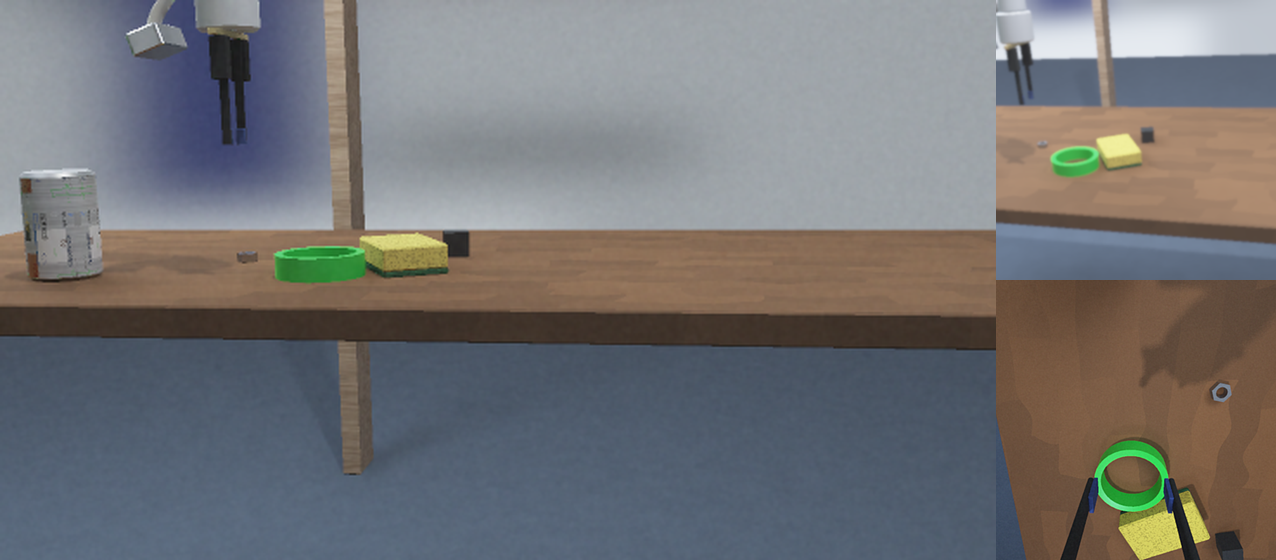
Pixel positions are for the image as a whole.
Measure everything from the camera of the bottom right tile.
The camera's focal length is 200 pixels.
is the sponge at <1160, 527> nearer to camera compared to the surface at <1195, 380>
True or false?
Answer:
False
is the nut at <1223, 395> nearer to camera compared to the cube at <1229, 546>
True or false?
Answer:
True
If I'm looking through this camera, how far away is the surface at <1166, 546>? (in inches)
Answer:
10.6 inches
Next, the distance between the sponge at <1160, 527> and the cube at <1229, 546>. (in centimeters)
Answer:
10.8 centimeters
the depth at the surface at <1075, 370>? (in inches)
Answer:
8.6 inches
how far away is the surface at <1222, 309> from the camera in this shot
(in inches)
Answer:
7.8 inches
